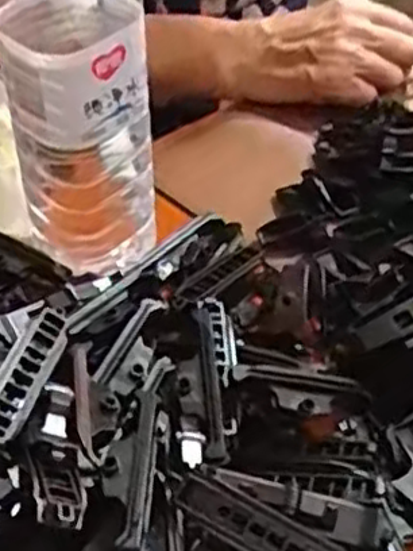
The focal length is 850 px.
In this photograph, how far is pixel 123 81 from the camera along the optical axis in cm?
39.8

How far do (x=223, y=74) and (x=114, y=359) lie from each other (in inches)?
11.40

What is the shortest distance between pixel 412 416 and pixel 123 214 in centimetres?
17.6

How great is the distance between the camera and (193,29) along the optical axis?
1.964 ft

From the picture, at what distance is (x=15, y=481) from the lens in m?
0.335

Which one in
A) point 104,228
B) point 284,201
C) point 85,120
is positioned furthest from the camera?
point 284,201

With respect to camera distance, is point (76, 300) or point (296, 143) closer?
point (76, 300)

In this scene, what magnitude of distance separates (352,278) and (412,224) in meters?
0.076

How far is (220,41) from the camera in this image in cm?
60.3

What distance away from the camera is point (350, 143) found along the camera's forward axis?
1.827 feet

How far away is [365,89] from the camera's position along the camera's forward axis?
596 millimetres

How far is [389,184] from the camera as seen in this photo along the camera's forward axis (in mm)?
514

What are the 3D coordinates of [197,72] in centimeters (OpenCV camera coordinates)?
(-0.7, -13.7, 59.9)

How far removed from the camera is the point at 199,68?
598mm

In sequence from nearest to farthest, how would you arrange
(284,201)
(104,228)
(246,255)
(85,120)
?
(85,120)
(104,228)
(246,255)
(284,201)

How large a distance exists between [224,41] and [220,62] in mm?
15

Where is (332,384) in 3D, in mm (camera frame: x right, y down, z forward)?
(59, 51, 404)

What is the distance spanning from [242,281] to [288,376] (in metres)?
0.089

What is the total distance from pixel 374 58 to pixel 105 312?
30.4cm

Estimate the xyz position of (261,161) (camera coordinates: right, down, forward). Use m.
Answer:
(0.034, -0.072, 0.558)

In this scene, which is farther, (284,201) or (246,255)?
(284,201)

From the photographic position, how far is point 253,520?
0.320 metres

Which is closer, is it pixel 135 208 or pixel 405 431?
pixel 405 431
